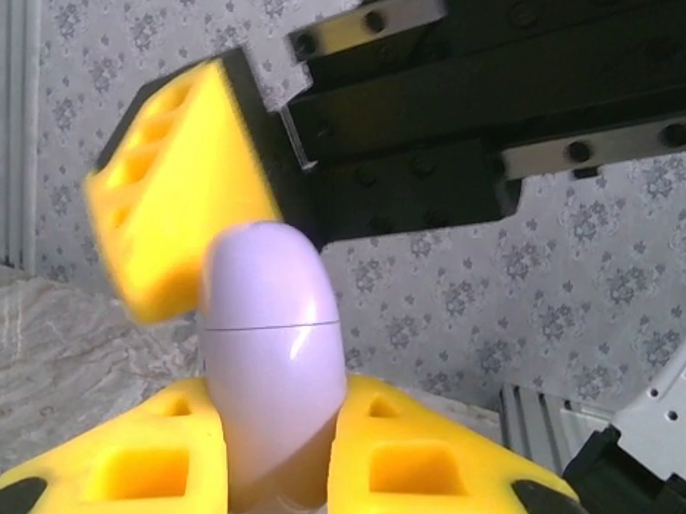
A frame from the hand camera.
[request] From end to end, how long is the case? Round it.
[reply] approximately 4 cm
